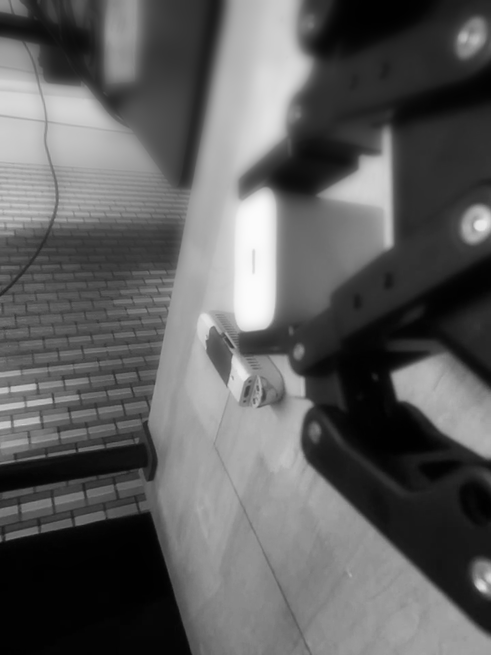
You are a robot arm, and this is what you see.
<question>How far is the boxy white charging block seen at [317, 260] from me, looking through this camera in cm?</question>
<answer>The camera is 14.8 cm from the boxy white charging block seen at [317, 260].</answer>
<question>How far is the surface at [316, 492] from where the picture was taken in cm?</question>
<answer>27.0 cm or so.</answer>
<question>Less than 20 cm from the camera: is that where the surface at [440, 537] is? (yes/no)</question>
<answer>yes</answer>
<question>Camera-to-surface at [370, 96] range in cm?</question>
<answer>I'd say 9.1 cm.</answer>
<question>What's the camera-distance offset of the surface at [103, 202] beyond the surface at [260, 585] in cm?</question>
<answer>Approximately 119.4 cm.</answer>
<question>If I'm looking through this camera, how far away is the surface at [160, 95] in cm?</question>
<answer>The surface at [160, 95] sits about 46.1 cm away.</answer>
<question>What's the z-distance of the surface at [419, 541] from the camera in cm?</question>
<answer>The camera is 8.3 cm from the surface at [419, 541].</answer>
